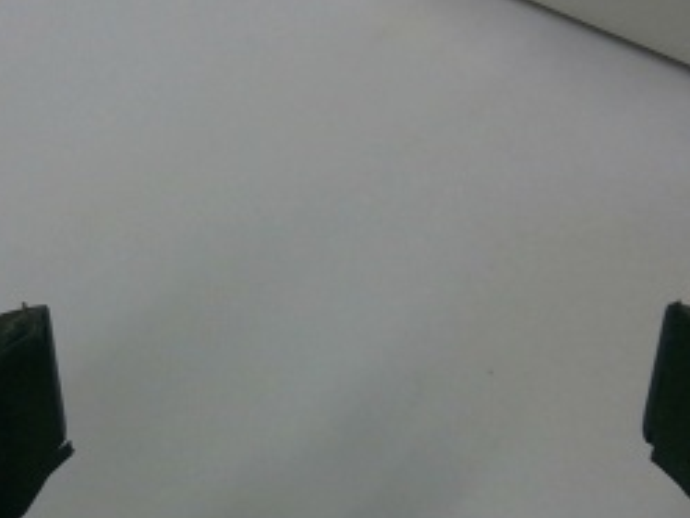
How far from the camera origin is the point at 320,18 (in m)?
0.353

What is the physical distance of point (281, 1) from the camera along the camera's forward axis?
363 millimetres

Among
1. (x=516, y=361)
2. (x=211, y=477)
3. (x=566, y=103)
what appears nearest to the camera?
(x=211, y=477)

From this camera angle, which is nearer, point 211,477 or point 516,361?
point 211,477

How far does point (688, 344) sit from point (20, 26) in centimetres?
36.8

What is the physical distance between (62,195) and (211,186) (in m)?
0.064

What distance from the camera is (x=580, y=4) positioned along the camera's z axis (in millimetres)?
341

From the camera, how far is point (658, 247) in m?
0.253

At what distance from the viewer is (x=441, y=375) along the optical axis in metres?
0.210

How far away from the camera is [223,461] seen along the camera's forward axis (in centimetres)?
18.5

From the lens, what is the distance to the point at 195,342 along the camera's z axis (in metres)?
0.212

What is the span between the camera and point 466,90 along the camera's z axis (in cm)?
31.5

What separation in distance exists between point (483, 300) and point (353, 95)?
13.4cm

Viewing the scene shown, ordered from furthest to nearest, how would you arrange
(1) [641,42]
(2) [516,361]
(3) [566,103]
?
(1) [641,42], (3) [566,103], (2) [516,361]

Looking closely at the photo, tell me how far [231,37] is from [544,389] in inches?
9.77

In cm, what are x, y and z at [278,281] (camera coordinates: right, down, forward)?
(-2.6, 0.9, 23.1)

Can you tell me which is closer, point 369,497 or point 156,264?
point 369,497

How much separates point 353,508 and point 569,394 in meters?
0.085

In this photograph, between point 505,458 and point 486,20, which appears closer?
point 505,458

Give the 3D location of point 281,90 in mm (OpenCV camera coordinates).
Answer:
(-33, -86, 308)

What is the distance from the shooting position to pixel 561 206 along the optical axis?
0.872 feet

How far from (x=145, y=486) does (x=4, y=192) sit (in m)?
0.151

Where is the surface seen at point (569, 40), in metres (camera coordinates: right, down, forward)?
(0.124, -0.122, 0.348)
